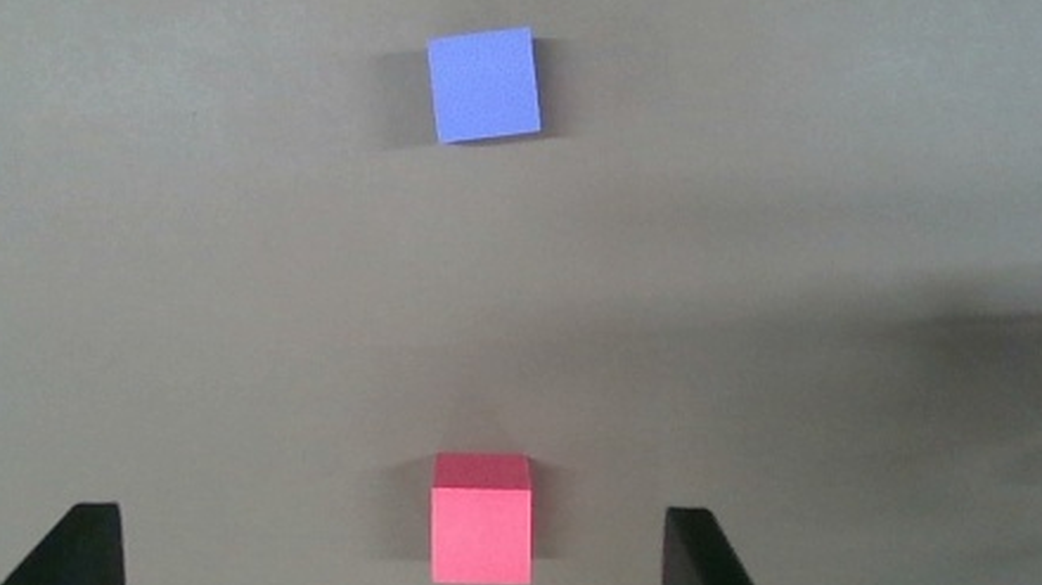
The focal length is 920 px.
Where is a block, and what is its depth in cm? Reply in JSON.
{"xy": [481, 489], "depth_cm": 55.8}
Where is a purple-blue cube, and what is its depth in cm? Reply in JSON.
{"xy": [481, 72], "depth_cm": 53.3}
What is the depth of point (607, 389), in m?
0.61
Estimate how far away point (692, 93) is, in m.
0.59
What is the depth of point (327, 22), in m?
0.59
